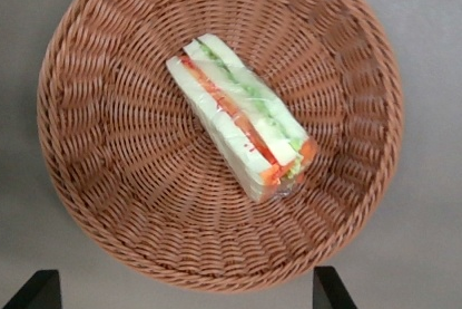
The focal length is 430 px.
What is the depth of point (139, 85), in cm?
37.8
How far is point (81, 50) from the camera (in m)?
0.344
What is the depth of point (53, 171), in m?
0.345
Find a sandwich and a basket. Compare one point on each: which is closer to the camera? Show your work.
Sandwich: pixel (243, 116), depth ≈ 29.6 cm
Basket: pixel (108, 144), depth ≈ 38.7 cm
Compare the depths: 29.6 < 38.7
Closer: sandwich
